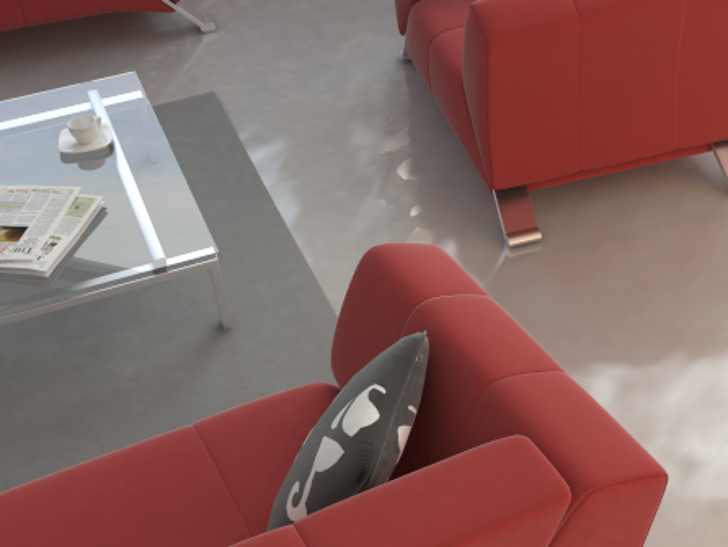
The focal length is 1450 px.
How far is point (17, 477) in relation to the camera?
141 inches

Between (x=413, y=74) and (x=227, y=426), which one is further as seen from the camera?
(x=413, y=74)

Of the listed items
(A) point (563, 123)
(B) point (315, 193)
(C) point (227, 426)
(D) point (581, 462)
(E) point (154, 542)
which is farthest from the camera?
(B) point (315, 193)

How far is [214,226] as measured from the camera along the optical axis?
439 cm

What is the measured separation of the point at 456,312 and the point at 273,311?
1.30m

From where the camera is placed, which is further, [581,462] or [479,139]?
[479,139]

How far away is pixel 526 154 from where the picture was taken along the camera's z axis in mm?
4097

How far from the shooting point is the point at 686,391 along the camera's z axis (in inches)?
140

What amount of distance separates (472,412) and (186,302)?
5.39ft

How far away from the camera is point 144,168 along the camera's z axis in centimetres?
413

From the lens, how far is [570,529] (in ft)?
7.70

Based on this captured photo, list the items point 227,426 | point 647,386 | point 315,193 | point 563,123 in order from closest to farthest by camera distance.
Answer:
point 227,426 < point 647,386 < point 563,123 < point 315,193

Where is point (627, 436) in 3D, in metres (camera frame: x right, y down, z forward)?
(0.45, 0.28, 2.43)

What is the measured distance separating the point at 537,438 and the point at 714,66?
199 centimetres

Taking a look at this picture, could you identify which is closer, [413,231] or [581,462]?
[581,462]

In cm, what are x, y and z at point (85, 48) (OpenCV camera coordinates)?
(-100, -82, 546)

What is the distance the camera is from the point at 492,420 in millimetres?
2534

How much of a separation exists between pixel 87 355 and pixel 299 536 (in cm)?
176

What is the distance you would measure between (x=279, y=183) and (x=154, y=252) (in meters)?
0.84

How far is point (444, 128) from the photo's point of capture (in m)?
4.73

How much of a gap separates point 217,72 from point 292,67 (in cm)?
26

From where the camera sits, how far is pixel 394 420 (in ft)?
8.36

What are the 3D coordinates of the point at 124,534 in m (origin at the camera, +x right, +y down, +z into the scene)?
(-0.45, 0.50, 2.83)
